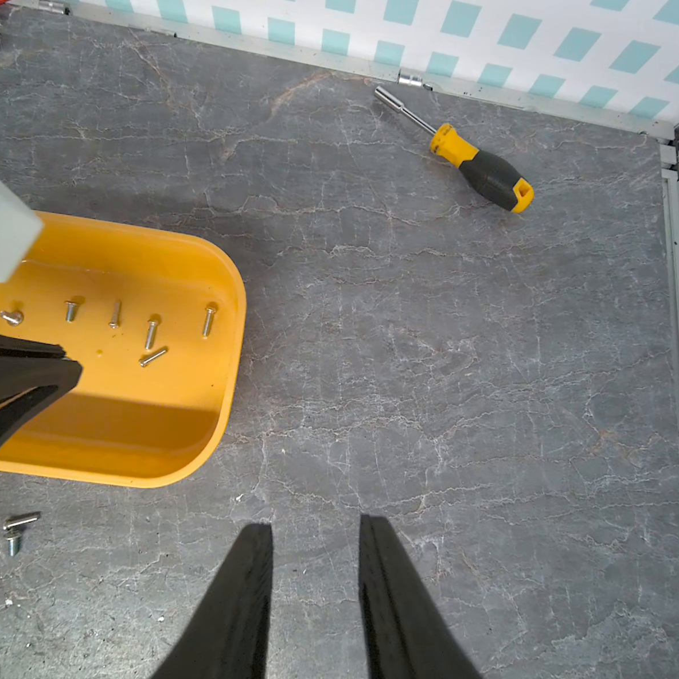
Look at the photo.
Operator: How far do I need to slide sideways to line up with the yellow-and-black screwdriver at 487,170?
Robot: About 15.9 centimeters to the right.
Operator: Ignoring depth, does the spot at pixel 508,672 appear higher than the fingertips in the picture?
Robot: No.
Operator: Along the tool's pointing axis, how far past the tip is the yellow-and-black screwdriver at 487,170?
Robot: Around 33.3 centimeters forward.
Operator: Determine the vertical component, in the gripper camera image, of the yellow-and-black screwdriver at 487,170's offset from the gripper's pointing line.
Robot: Target offset 5.3 centimeters up.
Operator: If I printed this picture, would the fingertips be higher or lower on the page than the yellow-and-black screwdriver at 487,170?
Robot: In the picture, the fingertips appear lower than the yellow-and-black screwdriver at 487,170.
